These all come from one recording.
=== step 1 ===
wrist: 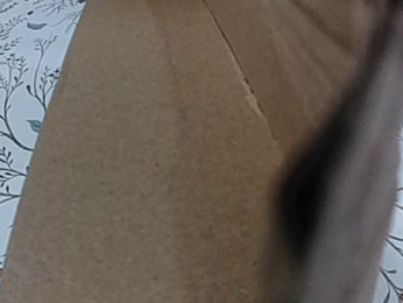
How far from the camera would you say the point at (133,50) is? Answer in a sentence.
The point at (133,50) sits 4.4 in from the camera.

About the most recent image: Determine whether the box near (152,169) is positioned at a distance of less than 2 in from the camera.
no

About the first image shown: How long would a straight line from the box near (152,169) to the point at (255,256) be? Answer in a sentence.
The distance from the box near (152,169) to the point at (255,256) is 1.0 in.

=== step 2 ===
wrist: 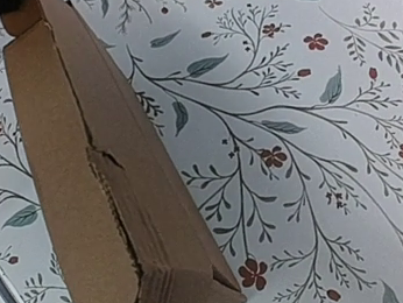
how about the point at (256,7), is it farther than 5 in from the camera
yes

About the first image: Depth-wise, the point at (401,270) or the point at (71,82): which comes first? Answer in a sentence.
In the depth comparison of the point at (401,270) and the point at (71,82), the closer one is the point at (71,82).

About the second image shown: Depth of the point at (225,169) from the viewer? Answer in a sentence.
The distance between the lens and the point at (225,169) is 9.9 in.

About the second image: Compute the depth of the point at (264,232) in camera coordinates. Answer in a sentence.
The camera sees the point at (264,232) at a depth of 9.1 in.

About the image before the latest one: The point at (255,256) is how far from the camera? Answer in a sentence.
In camera coordinates, the point at (255,256) has a depth of 2.1 in.

